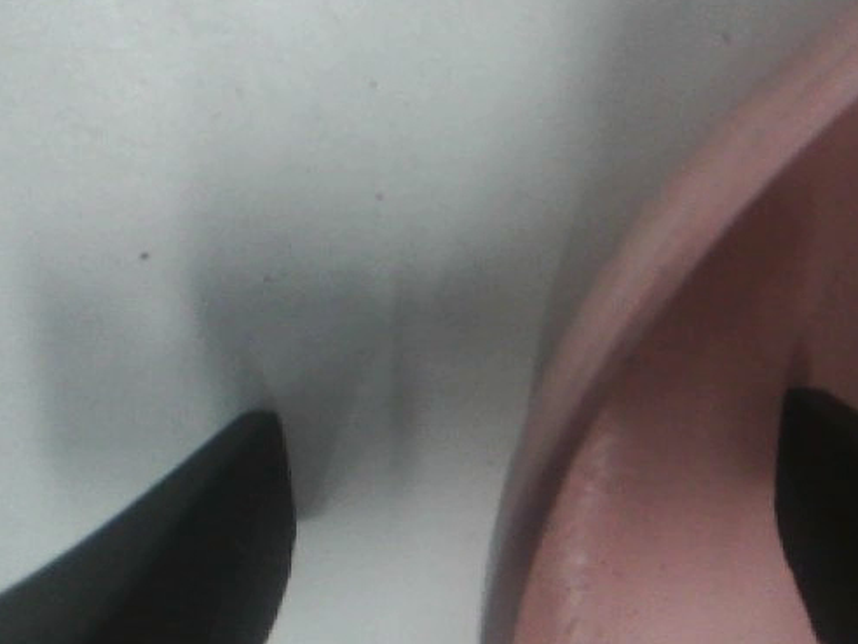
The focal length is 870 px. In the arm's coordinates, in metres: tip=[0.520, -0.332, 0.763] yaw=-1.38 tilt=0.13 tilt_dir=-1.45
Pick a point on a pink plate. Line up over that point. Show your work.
Pink plate: at (654, 253)
Where the gripper would land: (516, 465)
Error right in the picture ≈ 0.016 m
Error up in the picture ≈ 0.032 m
Picture right, in the arm's axes = (cos(yaw), sin(yaw)) = (cos(-1.38), sin(-1.38)) = (0.190, -0.982)
Picture up, in the arm's axes = (-sin(yaw), cos(yaw)) = (0.982, 0.190)
Move = error right × picture right + error up × picture up = 0.016 × (0.190, -0.982) + 0.032 × (0.982, 0.190) = (0.034, -0.010) m
Target = tip + move = (0.520, -0.332) + (0.034, -0.010) = (0.554, -0.342) m
Distance to move = √(0.034² + (-0.010)²) = 0.035 m
Lined up before moving (within 0.02 m)? 0.035 ≥ 0.02, so no
